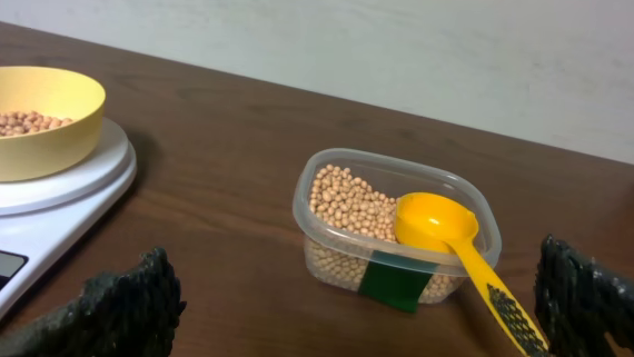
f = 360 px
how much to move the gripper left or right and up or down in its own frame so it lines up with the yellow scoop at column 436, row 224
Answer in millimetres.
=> Go 69 millimetres right and 98 millimetres down.
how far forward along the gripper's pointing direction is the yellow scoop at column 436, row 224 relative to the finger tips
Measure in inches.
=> 6.6 inches more.
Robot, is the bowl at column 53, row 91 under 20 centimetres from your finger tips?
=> No.
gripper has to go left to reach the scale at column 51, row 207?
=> Yes.
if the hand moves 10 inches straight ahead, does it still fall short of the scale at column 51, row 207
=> No.
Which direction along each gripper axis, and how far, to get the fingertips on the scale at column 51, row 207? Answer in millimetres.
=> Go 222 millimetres left, 75 millimetres down and 153 millimetres forward.
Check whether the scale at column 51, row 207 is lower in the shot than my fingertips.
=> No.
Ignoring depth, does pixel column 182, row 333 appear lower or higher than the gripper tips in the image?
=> In the image, pixel column 182, row 333 appears lower than the gripper tips.
